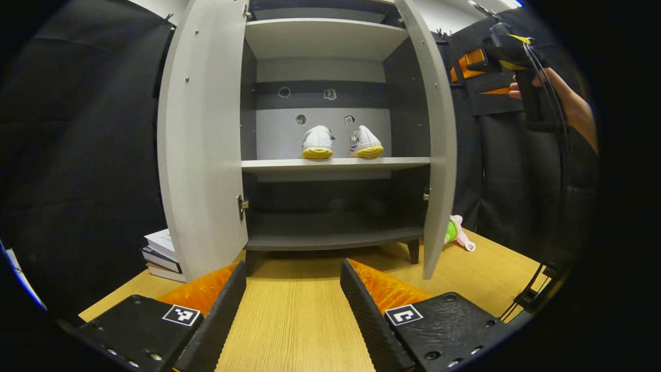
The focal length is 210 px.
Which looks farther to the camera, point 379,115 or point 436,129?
point 379,115

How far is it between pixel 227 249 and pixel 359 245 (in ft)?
0.883

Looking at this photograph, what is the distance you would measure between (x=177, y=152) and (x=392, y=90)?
0.682 meters

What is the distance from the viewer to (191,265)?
0.192m

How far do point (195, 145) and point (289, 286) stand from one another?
39.3 centimetres

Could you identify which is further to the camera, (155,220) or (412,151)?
(155,220)

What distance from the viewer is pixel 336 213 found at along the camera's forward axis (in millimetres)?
617

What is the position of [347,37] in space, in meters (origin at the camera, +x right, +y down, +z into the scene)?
(0.073, -0.500, 0.469)

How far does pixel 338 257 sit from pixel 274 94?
0.635 meters

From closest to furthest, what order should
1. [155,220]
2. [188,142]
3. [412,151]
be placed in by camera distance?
[188,142], [412,151], [155,220]

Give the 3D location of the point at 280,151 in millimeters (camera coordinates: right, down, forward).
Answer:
(-171, -134, 681)

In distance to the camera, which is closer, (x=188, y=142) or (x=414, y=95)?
(x=188, y=142)

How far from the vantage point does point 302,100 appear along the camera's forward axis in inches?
25.56

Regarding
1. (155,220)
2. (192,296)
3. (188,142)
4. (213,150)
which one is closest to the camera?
(192,296)

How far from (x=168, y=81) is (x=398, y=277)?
595mm

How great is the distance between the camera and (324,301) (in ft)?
1.236

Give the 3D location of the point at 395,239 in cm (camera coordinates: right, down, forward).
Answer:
(15.3, 13.9, 44.7)

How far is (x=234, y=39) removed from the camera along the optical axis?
11.55 inches

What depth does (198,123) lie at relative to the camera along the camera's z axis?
0.219 metres

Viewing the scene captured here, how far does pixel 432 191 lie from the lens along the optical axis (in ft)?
1.378

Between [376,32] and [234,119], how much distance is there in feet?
1.612

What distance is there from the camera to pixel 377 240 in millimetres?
438

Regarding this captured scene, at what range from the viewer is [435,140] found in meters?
0.381
